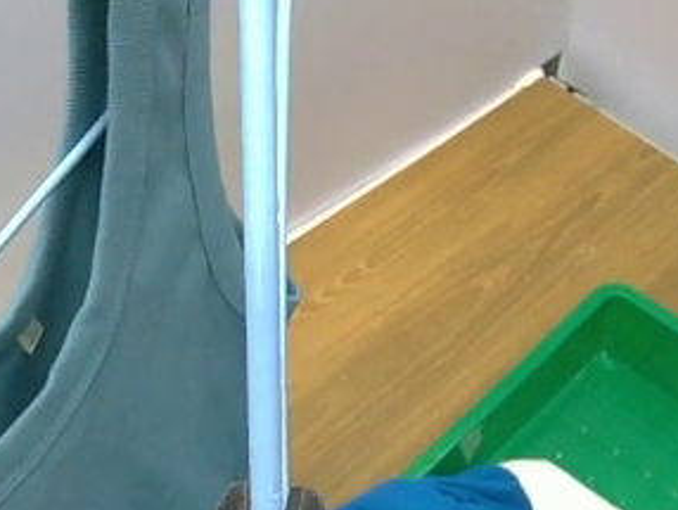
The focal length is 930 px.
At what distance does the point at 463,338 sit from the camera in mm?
679

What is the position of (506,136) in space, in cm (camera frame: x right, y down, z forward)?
(14.2, -9.8, 81.3)

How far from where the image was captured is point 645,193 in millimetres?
758

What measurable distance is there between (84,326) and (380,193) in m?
0.477

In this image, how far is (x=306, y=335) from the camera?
2.268ft

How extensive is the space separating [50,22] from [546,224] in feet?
1.312

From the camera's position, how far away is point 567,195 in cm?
76.2

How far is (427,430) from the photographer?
0.629m

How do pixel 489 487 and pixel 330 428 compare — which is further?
pixel 330 428

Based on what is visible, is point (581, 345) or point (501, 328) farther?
point (501, 328)

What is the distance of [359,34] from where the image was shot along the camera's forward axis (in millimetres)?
697

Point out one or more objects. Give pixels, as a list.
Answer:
- hanger (259,214)

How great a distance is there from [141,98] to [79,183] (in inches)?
1.43

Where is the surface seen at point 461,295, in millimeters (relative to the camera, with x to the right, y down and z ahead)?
(92, 31, 704)

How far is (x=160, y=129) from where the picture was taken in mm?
344

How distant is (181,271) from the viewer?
1.231 feet

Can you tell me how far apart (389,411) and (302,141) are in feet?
0.710
